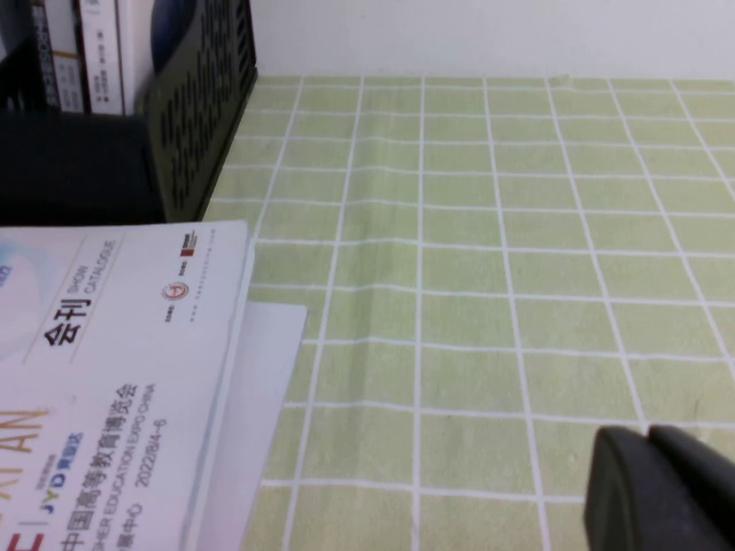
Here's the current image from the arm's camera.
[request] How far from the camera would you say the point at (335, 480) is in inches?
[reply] 10.9 inches
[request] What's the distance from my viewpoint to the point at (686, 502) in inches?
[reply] 3.5 inches
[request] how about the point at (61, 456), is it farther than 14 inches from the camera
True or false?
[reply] False
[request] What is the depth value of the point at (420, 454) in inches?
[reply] 11.3 inches
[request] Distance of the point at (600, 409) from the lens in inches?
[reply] 12.1 inches
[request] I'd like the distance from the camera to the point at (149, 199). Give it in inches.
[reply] 12.9 inches
